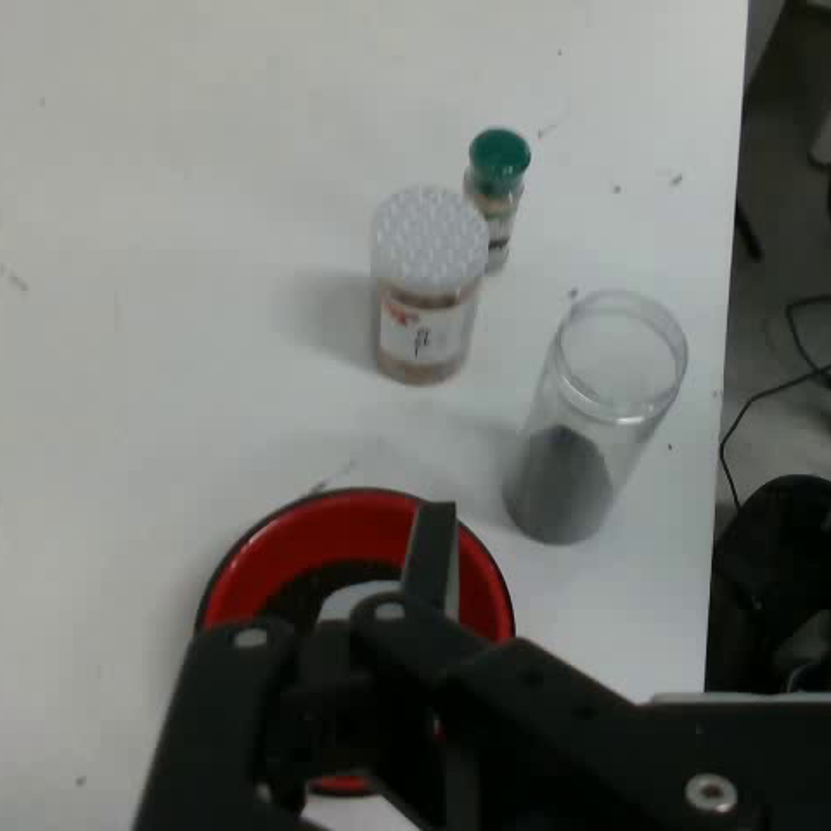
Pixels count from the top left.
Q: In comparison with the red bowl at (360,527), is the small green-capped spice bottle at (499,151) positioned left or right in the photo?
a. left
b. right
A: b
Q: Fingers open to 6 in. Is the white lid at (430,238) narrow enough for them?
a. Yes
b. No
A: a
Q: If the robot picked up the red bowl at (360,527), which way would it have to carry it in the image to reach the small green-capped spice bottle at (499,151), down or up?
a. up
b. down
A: a
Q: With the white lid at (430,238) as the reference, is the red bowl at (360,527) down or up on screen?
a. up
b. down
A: b
